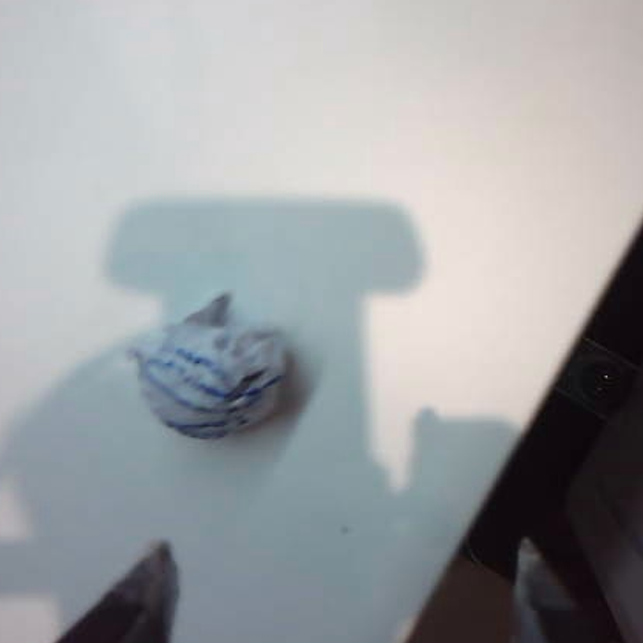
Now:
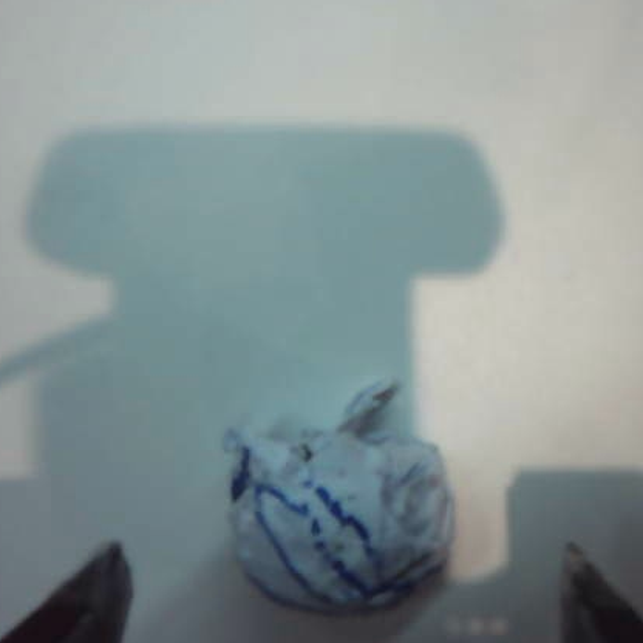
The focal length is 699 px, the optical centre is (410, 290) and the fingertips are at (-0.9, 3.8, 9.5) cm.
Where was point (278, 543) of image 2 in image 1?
[165, 387]
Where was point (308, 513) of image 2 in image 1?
[174, 364]
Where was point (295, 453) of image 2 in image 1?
[164, 340]
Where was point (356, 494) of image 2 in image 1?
[199, 345]
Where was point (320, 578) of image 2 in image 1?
[194, 397]
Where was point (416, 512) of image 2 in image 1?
[245, 351]
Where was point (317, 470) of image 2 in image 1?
[176, 341]
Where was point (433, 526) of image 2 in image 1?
[261, 357]
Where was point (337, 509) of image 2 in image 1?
[190, 356]
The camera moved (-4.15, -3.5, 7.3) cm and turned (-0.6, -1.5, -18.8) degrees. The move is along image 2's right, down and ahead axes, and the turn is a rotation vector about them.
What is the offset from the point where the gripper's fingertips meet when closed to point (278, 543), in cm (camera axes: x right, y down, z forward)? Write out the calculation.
Match in image 1: (165, 387)
Lens distortion: small
With the camera's turn undone = (165, 387) rotated by (0.6, 1.5, 18.8) degrees = (168, 299)
Parallax in y = 299 - 543 = -244 px
Pixels from centre = 299 - 290 = 9 px
Depth = (focal length × move down - pixels from centre × move ahead) / parallax = (699 × (-3.5) - 9 × 7.3) / (-244) = (-2446.5 - 65.7) / (-244) = -2512.2 / (-244) = 10.3 cm
Right of the camera = (x - centre x) × depth / focal length = (278 - 410) × 10.3 / 699 = -1.9 cm
Down from the camera = (y - centre y) × depth / focal length = (543 - 290) × 10.3 / 699 = 3.7 cm
Offset = (right, down, depth) - fingertips = (-1.9, 3.7, 10.3) - (-0.9, 3.8, 9.5) = (-1.0, -0.1, 0.8) cm
Is that point where the fingertips would close? maybe
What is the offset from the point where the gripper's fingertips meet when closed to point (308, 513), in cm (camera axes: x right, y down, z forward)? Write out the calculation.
Match in image 1: (174, 364)
Lens distortion: small
With the camera's turn undone = (174, 364) rotated by (0.6, 1.5, 18.8) degrees = (184, 280)
Parallax in y = 280 - 513 = -233 px
Pixels from centre = 280 - 290 = -10 px
Depth = (focal length × move down - pixels from centre × move ahead) / parallax = (699 × (-3.5) - (-10) × 7.3) / (-233) = (-2446.5 - (-73)) / (-233) = -2373.5 / (-233) = 10.2 cm
Right of the camera = (x - centre x) × depth / focal length = (308 - 410) × 10.2 / 699 = -1.5 cm
Down from the camera = (y - centre y) × depth / focal length = (513 - 290) × 10.2 / 699 = 3.3 cm
Offset = (right, down, depth) - fingertips = (-1.5, 3.3, 10.2) - (-0.9, 3.8, 9.5) = (-0.6, -0.5, 0.7) cm
Is that point where the fingertips would close? maybe
